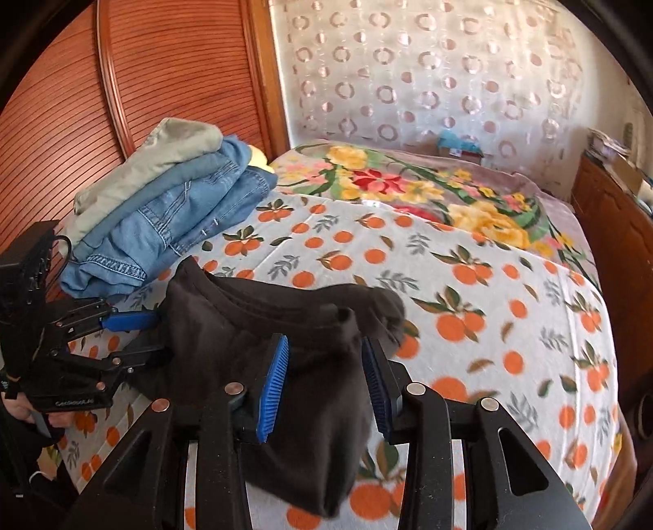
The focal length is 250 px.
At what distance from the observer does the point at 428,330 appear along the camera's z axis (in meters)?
0.181

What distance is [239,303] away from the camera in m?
0.185

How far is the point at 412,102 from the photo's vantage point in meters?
1.408

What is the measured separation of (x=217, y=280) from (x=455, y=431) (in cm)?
21.2

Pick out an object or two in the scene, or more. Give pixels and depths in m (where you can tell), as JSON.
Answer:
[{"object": "wooden wardrobe", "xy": [123, 82]}, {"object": "floral blanket", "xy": [408, 184], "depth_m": 0.894}, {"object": "pants", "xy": [245, 326], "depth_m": 0.173}]

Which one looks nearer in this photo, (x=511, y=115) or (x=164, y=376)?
(x=164, y=376)

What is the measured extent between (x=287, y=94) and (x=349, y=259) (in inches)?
86.13

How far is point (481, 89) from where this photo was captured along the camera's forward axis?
1.095 metres

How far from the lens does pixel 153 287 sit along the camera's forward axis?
0.250m

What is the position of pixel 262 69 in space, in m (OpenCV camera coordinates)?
(-0.302, -1.013, 0.880)

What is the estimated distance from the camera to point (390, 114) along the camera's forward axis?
1553 millimetres

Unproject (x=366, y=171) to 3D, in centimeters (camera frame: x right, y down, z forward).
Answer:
(17.7, -45.5, 99.4)

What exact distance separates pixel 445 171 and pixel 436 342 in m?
1.035

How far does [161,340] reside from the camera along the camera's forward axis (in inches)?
7.03

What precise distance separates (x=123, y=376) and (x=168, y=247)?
6.23 inches

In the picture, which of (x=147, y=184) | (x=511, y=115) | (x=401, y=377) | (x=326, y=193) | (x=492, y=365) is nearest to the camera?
(x=401, y=377)

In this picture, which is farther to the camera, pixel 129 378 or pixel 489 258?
pixel 489 258

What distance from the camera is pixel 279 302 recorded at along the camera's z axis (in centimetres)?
19.7
